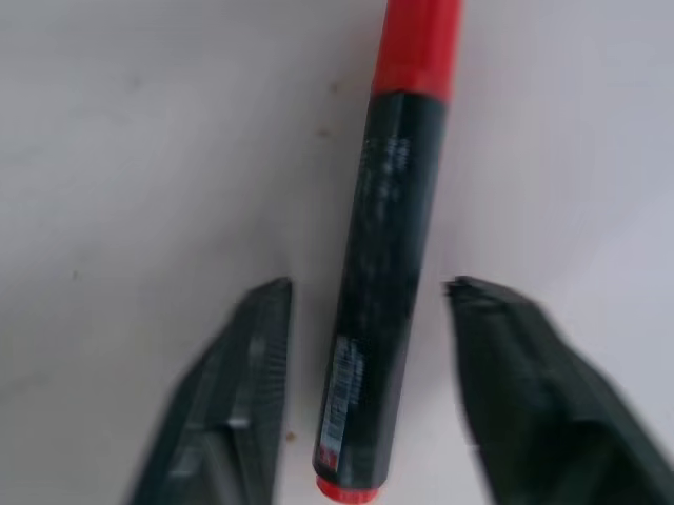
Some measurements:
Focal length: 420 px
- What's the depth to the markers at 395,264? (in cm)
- 8.9 cm
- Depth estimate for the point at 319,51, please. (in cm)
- 9.9 cm
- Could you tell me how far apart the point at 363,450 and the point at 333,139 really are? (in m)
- 0.074 m
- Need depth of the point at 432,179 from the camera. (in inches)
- 3.5 in
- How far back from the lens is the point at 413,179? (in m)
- 0.087 m
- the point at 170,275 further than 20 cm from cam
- no
